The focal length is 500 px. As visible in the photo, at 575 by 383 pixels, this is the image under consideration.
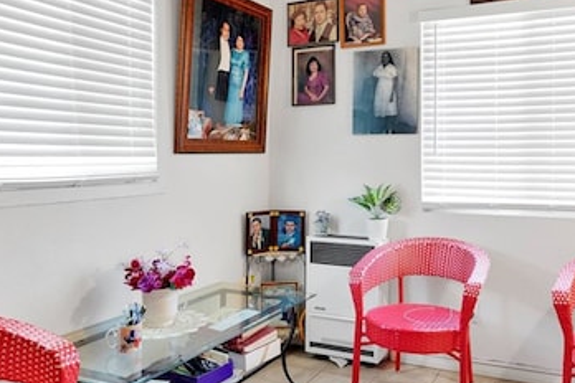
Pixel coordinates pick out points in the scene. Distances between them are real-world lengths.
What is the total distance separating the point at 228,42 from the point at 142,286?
59.6 inches

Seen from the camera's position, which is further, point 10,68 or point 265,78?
point 265,78

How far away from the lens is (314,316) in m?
3.18

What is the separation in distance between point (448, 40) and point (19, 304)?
252 cm

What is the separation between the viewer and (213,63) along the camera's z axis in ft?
9.70

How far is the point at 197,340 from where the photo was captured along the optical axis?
2.23 meters

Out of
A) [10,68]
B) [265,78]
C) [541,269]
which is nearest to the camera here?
[10,68]

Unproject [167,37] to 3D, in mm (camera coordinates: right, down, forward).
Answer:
(-622, -829, 2738)

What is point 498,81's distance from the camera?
9.04 ft

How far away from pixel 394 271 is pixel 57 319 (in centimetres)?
163

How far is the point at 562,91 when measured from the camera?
2567 millimetres

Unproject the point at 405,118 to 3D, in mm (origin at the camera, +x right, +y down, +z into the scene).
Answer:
(742, -459, 3026)

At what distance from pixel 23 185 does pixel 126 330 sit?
0.70m

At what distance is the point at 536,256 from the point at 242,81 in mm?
2028

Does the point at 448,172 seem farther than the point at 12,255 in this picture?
Yes

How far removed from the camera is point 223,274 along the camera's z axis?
10.6 feet

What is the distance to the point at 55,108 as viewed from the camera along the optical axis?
2261mm

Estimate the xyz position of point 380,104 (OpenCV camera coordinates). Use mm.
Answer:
(601, -554, 3107)

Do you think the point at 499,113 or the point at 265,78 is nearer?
the point at 499,113

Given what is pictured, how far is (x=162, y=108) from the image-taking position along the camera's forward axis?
274cm

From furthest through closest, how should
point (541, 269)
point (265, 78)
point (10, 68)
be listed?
point (265, 78), point (541, 269), point (10, 68)

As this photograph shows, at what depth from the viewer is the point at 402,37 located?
9.88ft

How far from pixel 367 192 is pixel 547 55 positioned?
1317 mm
